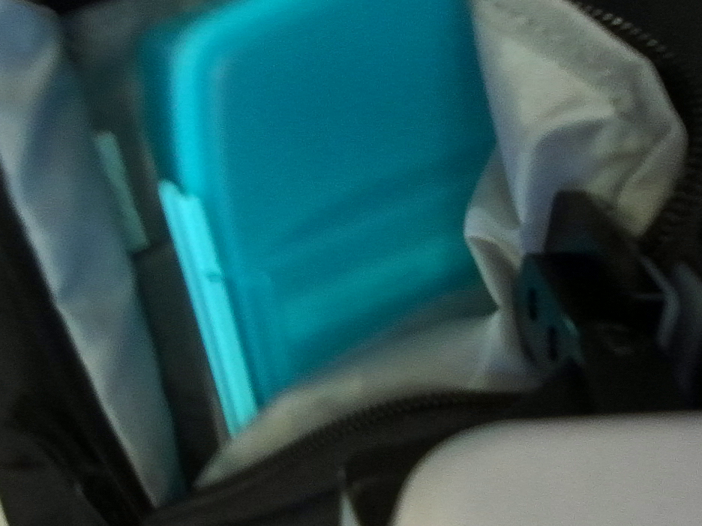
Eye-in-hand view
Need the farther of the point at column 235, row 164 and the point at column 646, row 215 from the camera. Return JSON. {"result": "point at column 235, row 164"}
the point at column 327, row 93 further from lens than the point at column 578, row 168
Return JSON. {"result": true}
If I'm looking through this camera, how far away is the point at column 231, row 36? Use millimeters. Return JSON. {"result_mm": 209}
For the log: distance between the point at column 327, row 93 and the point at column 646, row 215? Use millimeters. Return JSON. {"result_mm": 109}
